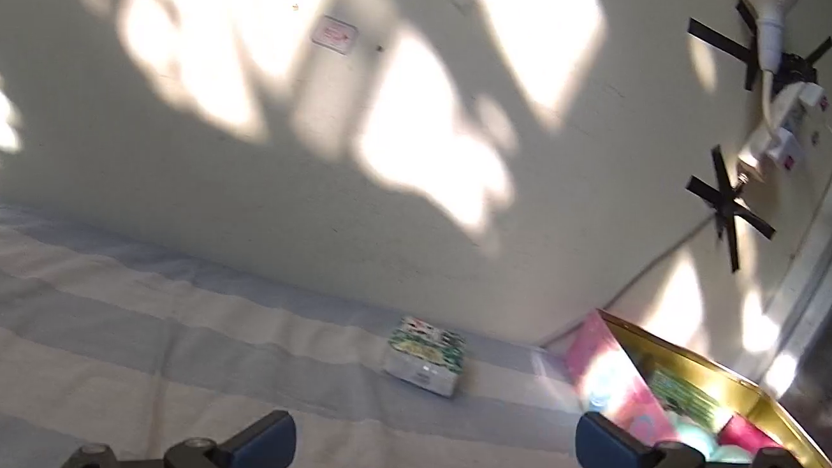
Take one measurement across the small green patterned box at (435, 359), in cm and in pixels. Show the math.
True size ≈ 5.6 cm
Edge pixels: (389, 341), (461, 369)
Apparent size = √((461 − 389)² + (369 − 341)²) = 77 px
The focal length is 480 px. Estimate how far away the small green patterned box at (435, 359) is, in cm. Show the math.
Depth = focal length × true size ÷ apparent size = 480 × 5.6 ÷ 77 = 34.9 cm
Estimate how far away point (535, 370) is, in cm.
46.5
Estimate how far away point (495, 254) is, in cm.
46.3
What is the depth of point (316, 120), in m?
0.355
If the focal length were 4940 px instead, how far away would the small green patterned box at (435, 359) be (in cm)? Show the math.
Depth = focal length × true size ÷ apparent size = 4940 × 5.6 ÷ 77 = 359.3 cm
